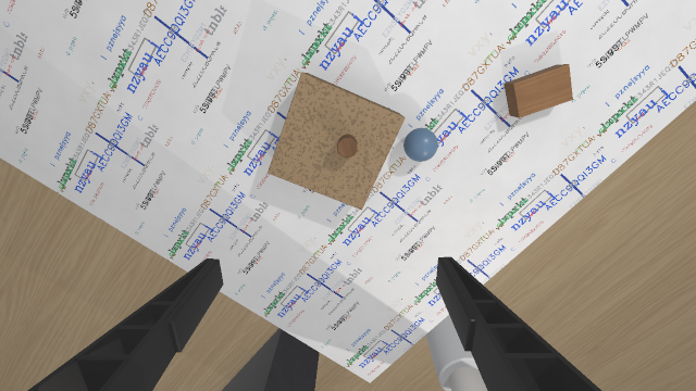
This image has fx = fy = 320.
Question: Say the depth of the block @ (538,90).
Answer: 373 millimeters.

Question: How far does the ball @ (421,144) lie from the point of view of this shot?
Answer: 382 millimeters.

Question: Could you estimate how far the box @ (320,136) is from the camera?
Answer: 368 millimeters.

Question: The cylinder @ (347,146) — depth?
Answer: 347 millimeters.

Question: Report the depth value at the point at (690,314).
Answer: 1501 millimeters.

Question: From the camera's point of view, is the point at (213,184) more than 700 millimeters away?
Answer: Nope.

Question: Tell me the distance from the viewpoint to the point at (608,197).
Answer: 1302 millimeters.

